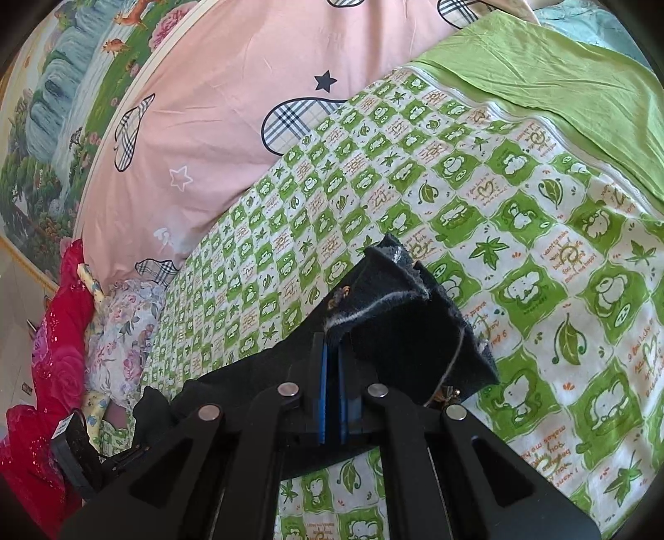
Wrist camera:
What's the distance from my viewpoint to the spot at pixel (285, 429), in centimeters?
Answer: 6.7 cm
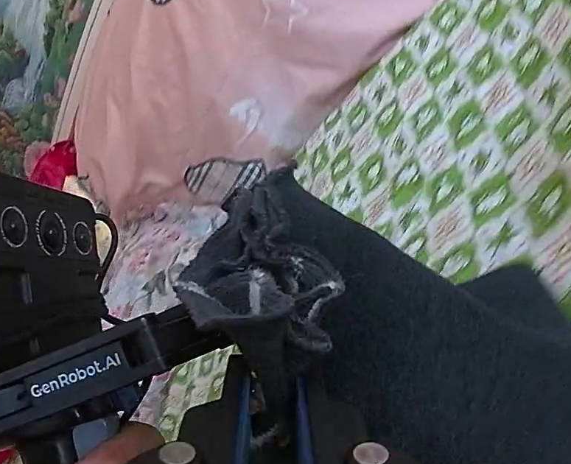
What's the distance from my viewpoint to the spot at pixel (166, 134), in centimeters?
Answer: 69.2 cm
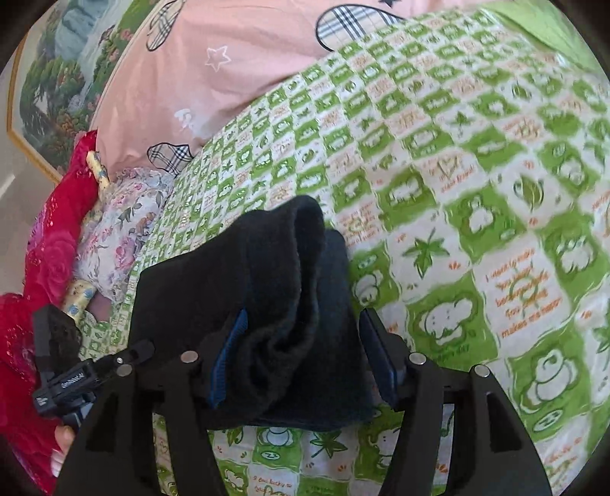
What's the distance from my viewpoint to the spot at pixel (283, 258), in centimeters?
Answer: 12.3 cm
